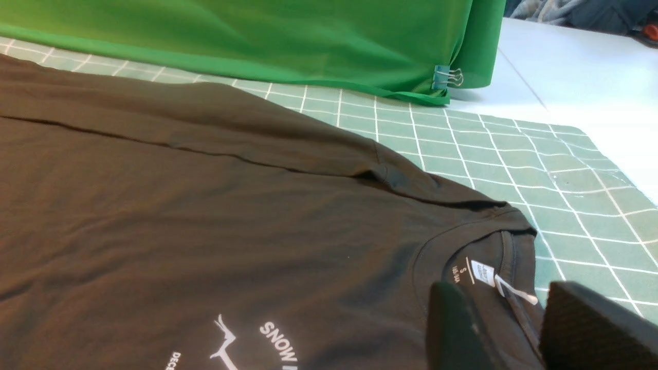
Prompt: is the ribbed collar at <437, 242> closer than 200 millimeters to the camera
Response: No

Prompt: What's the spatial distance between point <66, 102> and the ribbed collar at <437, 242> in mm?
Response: I get 418 millimeters.

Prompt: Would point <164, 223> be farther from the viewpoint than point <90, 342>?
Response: Yes

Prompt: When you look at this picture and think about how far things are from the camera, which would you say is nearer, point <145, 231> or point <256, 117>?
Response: Point <145, 231>.

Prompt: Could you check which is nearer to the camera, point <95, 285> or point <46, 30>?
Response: Should be point <95, 285>.

